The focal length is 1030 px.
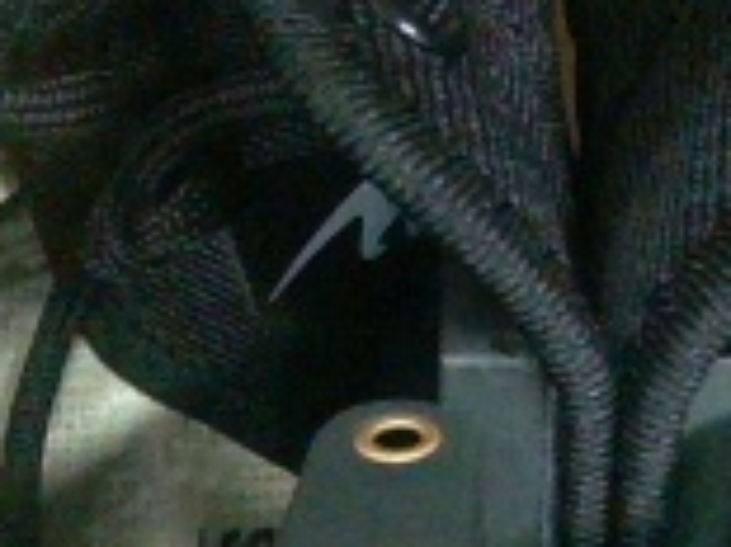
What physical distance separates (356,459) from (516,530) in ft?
0.052

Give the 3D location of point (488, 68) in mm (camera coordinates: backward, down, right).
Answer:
(-93, -19, 11)

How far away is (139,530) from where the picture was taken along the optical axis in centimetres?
17.6

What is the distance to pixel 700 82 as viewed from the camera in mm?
91

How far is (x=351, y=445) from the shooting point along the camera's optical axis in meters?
0.076

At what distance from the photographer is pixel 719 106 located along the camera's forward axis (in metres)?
0.088

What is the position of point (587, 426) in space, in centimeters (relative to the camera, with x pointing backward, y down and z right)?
(-7.8, 1.2, 1.7)

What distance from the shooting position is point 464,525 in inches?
2.60

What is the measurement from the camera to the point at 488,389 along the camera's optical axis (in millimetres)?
81

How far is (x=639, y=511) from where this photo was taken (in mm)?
77

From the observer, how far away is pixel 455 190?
0.255ft

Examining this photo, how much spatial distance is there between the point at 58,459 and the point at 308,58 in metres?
0.120

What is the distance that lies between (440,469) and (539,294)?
0.62 inches

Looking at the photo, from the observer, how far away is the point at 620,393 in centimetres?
8.0

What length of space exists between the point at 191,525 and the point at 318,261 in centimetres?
7.7

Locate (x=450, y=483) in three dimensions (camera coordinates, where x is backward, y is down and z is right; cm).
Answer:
(-7.1, 1.4, 0.6)
